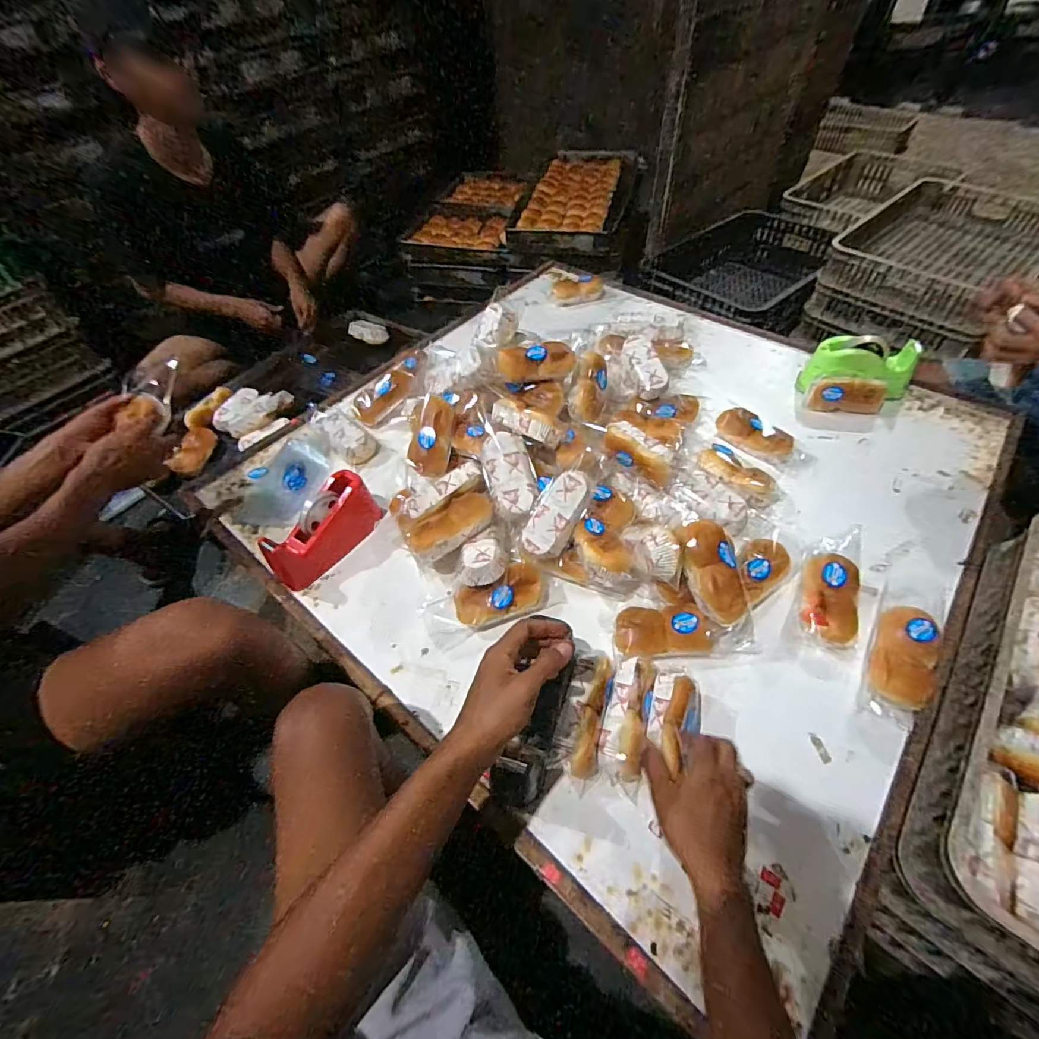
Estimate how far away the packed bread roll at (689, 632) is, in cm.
66.9
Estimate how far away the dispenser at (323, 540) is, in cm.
79.0
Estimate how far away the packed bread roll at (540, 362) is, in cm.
85.6
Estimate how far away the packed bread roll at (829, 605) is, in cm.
68.0
